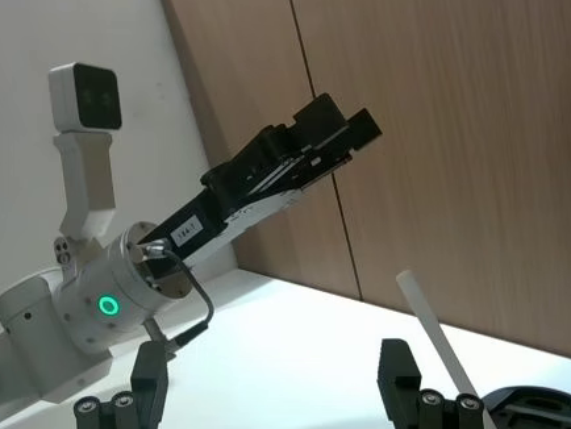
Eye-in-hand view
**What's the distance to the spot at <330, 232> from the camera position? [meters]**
0.761 m from the camera.

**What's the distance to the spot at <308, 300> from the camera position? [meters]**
0.779 m from the camera.

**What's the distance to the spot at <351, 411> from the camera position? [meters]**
0.510 m from the camera.

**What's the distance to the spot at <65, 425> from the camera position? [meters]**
0.603 m from the camera.

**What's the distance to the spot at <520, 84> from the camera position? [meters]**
0.462 m from the camera.

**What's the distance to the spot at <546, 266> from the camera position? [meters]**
0.501 m from the camera.

